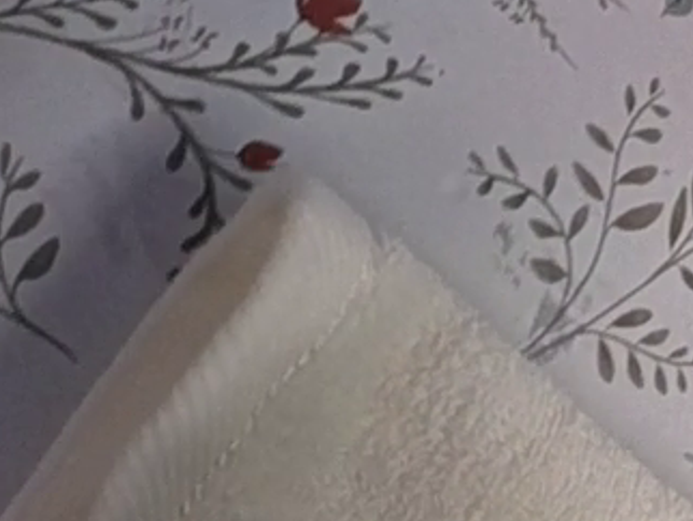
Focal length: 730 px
Operator: Distance of the spot at (481, 416) from the lens?
Robot: Measured from the camera, the spot at (481, 416) is 10.2 cm away.
Operator: Checking: how far is the spot at (302, 377) from the spot at (50, 89)?
Robot: The distance separating the spot at (302, 377) and the spot at (50, 89) is roughly 5.8 cm.
Operator: Say the depth of the spot at (50, 89).
Robot: From where the picture was taken, the spot at (50, 89) is about 10.3 cm away.
Operator: I want to know how far the spot at (349, 91) is from the spot at (582, 67).
Robot: Between the spot at (349, 91) and the spot at (582, 67), the distance is 4.8 cm.
Operator: Quick one: depth of the spot at (582, 67)?
Robot: Looking through the camera, the spot at (582, 67) is about 13.3 cm away.
Operator: Give an estimate of the distance between the spot at (379, 304) and the spot at (481, 416).
Robot: distance from the spot at (379, 304) to the spot at (481, 416) is roughly 2.2 cm
Operator: Checking: how far is the spot at (302, 377) from my camera right now?
Robot: Looking through the camera, the spot at (302, 377) is about 9.6 cm away.
Operator: Work out how far the spot at (433, 384) is from the camera's viewpoint.
Robot: The spot at (433, 384) appears at a camera distance of 10.1 cm.
